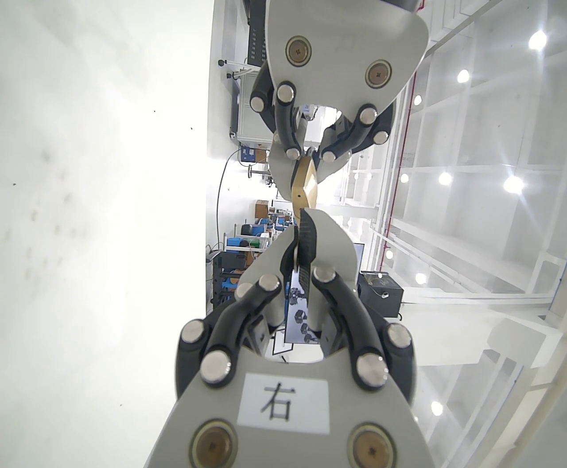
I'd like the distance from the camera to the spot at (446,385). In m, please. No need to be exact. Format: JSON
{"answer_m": 4.81}
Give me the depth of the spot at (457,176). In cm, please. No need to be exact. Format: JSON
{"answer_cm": 501}
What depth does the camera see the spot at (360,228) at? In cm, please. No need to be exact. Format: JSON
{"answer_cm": 804}
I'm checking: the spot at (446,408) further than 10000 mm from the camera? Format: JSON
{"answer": false}
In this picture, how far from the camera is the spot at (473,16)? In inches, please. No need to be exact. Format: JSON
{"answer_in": 159}
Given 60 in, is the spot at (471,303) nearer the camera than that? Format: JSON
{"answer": false}
